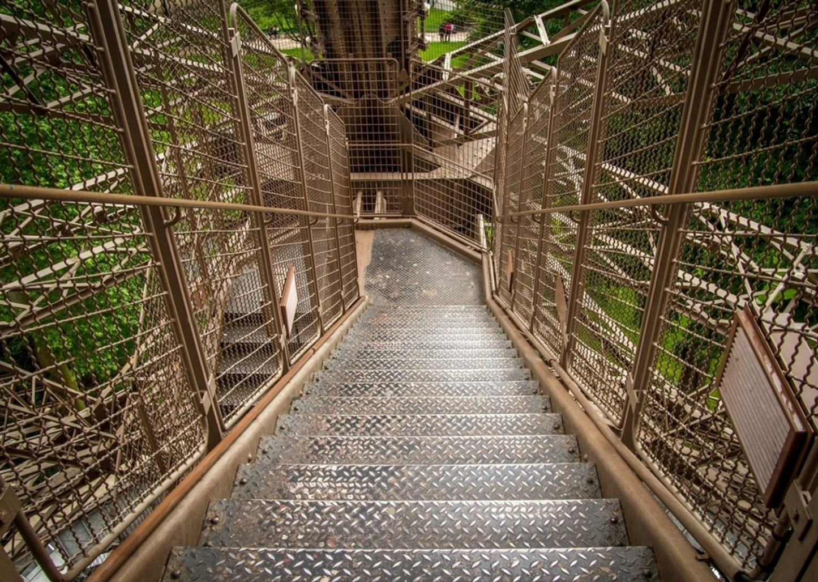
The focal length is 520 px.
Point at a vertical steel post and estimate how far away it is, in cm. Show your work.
Pixel: (257, 200)
Edge pixels: (230, 28), (281, 369)
Size in pixels = sqrt((281 - 230)^2 + (369 - 28)^2) = 345 px
Physical size: about 195.0 cm
Distance = focal length * physical size / size in pixels = 520 * 195.0 / 345 = 293.9 cm
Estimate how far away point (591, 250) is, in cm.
301.5
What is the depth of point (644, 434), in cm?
236.0
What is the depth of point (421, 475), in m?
2.451
